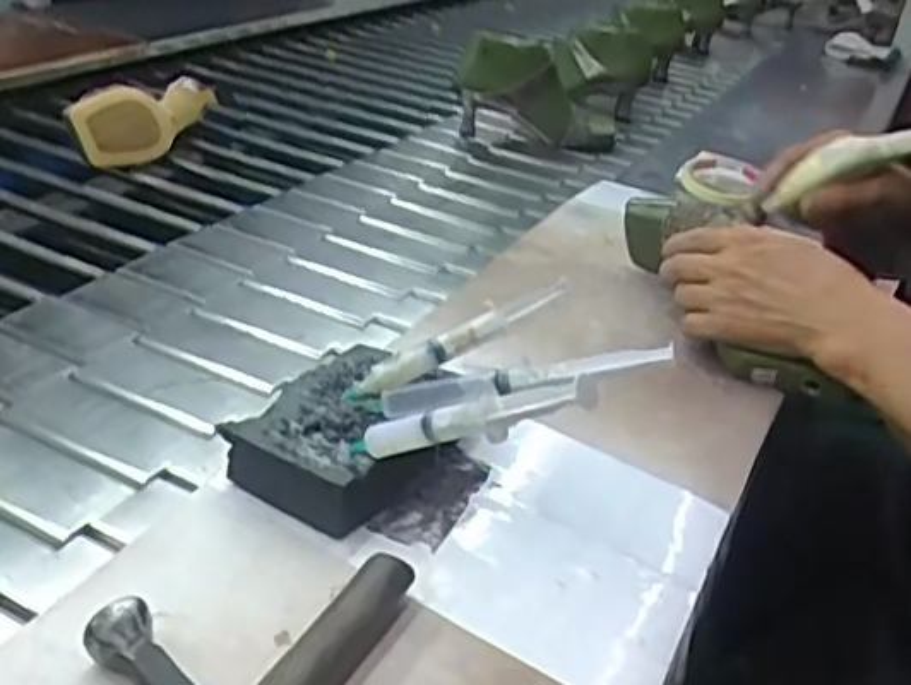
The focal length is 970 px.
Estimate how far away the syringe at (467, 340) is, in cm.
55.7
